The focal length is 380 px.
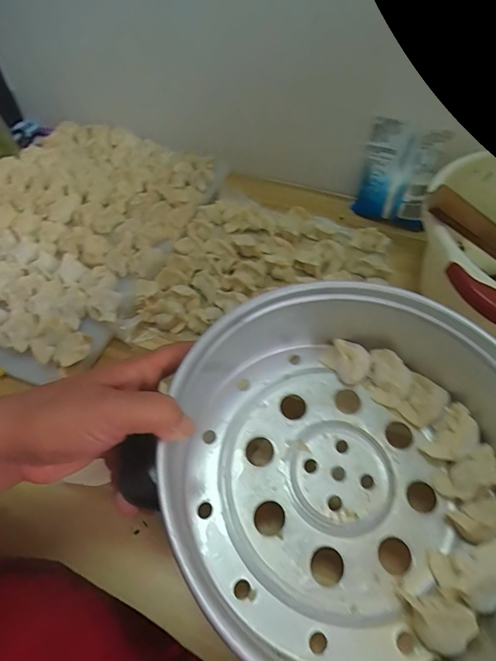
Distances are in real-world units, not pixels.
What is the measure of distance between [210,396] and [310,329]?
0.118 m

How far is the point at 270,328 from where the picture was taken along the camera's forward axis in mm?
357

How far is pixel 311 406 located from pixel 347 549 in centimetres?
11.2

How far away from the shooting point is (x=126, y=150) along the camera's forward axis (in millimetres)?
590

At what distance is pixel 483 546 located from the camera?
0.263 meters

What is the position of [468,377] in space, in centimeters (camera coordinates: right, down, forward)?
(18.6, 4.0, 31.9)

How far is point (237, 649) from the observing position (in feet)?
0.577

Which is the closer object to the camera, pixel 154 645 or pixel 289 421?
pixel 154 645

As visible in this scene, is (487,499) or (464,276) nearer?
(487,499)

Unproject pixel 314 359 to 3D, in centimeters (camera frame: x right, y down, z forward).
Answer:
(6.4, 2.8, 36.8)

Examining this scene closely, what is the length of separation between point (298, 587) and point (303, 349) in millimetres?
194

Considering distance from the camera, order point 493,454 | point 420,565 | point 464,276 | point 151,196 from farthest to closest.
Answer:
point 151,196 > point 464,276 > point 493,454 > point 420,565

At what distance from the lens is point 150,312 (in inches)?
16.87

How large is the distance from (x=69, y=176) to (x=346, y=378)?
484 mm

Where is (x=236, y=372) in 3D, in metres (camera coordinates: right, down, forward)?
(-0.011, 0.039, 0.349)

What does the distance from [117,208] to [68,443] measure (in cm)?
40.1

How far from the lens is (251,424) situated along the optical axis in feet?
1.066

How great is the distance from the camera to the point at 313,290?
0.304 metres

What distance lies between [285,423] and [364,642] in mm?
153

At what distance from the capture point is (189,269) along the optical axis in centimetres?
47.6

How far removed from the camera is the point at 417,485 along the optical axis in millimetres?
302

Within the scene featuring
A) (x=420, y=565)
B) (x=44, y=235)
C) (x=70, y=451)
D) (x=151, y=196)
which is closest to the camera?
(x=70, y=451)

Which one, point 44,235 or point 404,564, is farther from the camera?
point 44,235
